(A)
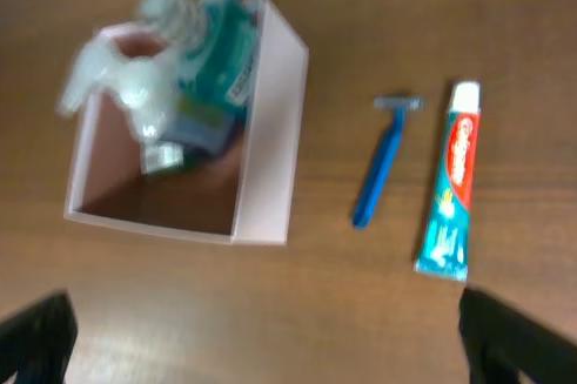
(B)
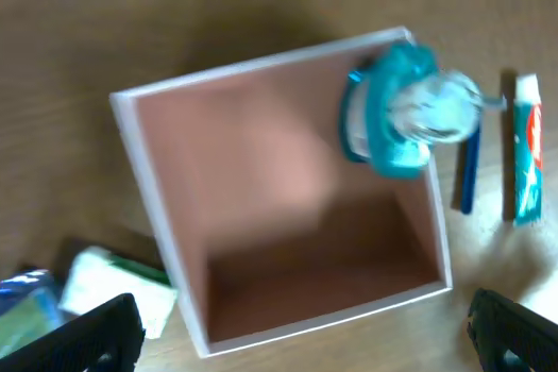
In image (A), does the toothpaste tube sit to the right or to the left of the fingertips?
Right.
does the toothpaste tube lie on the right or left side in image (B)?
Right.
